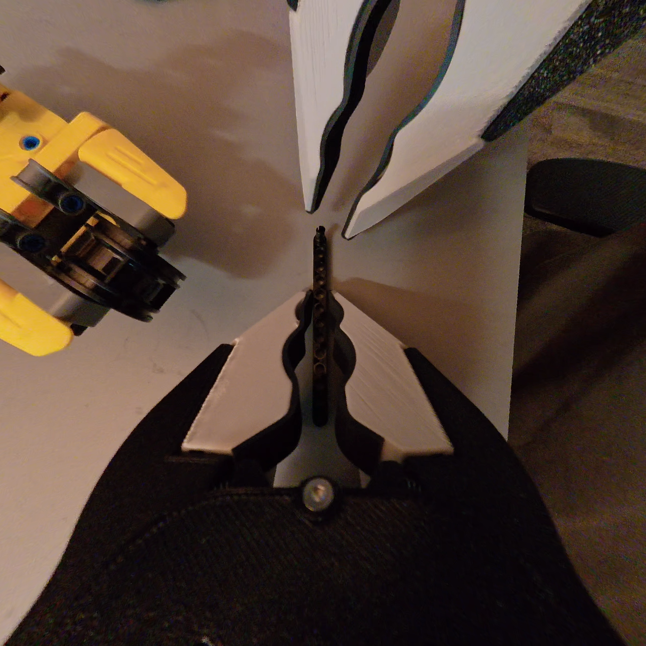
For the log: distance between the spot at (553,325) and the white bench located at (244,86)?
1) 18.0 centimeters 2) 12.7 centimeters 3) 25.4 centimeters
3) 25.4 centimeters
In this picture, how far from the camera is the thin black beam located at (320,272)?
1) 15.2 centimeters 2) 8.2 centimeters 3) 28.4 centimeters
1) 15.2 centimeters
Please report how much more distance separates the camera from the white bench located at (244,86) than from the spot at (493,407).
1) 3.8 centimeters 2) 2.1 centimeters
1) 3.8 centimeters
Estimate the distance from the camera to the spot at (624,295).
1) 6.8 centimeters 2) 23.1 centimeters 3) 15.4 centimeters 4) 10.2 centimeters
3) 15.4 centimeters
